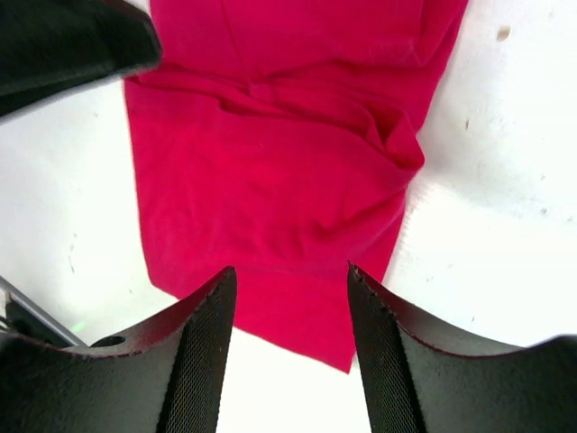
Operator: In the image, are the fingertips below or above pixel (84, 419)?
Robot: Above
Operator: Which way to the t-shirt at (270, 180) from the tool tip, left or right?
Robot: Left
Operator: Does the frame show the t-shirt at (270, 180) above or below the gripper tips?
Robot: Above
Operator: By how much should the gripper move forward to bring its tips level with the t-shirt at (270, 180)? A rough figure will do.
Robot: 10 cm
